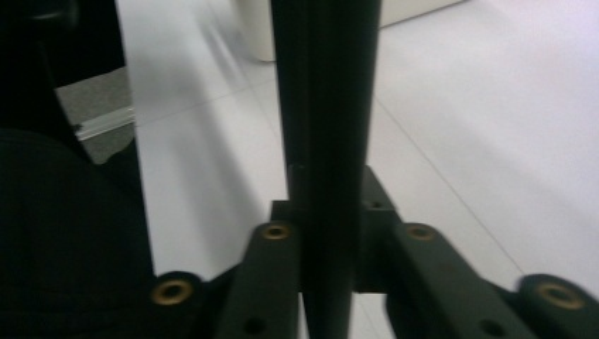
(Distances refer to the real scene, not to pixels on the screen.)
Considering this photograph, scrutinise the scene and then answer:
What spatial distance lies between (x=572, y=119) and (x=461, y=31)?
0.430ft

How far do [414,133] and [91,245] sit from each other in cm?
24.8

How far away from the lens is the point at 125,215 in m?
0.238

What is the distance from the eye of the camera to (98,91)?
1.352 m

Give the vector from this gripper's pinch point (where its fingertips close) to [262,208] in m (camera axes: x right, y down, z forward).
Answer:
(-0.034, 0.021, 0.102)

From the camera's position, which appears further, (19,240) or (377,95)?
(377,95)

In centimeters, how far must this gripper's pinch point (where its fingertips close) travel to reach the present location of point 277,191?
11.1

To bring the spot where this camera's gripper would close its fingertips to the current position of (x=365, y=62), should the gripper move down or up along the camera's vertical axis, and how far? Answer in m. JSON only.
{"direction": "up", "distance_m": 0.026}

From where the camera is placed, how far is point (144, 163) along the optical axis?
9.63 inches

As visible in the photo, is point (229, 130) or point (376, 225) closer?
point (376, 225)

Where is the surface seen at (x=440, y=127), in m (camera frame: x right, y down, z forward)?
(0.111, -0.032, 0.240)

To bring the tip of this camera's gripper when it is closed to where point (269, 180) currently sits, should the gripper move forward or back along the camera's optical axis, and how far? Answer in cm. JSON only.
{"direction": "forward", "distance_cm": 11.4}

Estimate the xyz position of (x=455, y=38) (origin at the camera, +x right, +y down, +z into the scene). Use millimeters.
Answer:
(154, -128, 300)

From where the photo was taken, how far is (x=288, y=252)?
68 millimetres

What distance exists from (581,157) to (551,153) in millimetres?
18

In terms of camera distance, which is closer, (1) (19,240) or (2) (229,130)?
(1) (19,240)

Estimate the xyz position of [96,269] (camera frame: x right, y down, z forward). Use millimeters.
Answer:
(-133, 66, 201)

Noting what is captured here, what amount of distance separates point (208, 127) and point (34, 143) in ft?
0.424

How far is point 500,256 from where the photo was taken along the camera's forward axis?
0.182 meters

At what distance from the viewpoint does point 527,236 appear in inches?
7.38

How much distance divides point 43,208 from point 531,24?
1.469 ft

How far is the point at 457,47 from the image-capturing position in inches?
11.53

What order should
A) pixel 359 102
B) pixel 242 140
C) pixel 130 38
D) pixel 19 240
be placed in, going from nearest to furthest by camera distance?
pixel 359 102
pixel 19 240
pixel 242 140
pixel 130 38

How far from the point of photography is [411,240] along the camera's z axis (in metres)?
0.072

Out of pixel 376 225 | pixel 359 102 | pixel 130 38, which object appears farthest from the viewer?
pixel 130 38

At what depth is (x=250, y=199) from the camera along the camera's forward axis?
219 mm

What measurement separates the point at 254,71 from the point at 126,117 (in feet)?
3.813
